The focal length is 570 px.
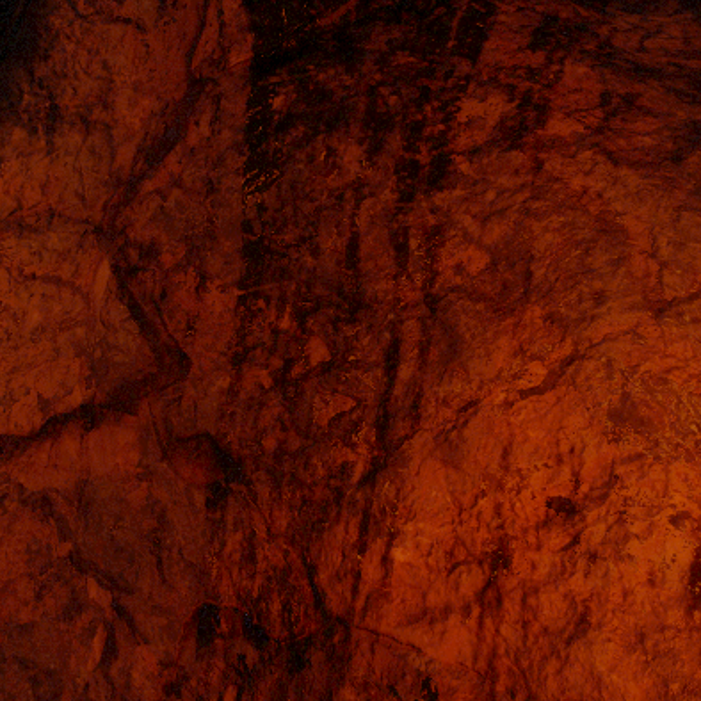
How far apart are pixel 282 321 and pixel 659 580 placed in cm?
120

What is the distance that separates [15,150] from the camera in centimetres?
246

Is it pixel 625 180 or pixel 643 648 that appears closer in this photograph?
pixel 643 648

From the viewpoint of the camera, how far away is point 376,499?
1.55 m

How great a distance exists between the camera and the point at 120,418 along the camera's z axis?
1.97m

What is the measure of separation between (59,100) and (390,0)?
1.51 m

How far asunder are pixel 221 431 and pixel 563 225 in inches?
46.5

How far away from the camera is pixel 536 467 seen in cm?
136

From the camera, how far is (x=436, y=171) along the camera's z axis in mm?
1702

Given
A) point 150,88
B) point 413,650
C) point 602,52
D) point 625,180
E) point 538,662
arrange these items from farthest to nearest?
point 150,88 → point 602,52 → point 625,180 → point 413,650 → point 538,662

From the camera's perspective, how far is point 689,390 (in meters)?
1.26

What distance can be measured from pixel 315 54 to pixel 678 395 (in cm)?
157

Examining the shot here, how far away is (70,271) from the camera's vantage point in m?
2.28

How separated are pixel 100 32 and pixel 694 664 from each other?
2909mm

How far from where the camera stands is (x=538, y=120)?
5.41 ft

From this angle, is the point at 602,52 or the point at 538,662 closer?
the point at 538,662

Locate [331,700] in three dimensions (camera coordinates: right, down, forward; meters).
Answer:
(-0.05, 0.86, 1.47)

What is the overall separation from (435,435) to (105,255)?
147 centimetres

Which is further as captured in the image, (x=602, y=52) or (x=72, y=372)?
(x=72, y=372)

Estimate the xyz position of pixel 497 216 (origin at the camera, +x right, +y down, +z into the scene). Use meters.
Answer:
(0.42, -0.39, 1.61)

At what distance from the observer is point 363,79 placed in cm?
186

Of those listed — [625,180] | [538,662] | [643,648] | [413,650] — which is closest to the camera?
[643,648]

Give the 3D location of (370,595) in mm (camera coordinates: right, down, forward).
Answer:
(52, 612, 1485)
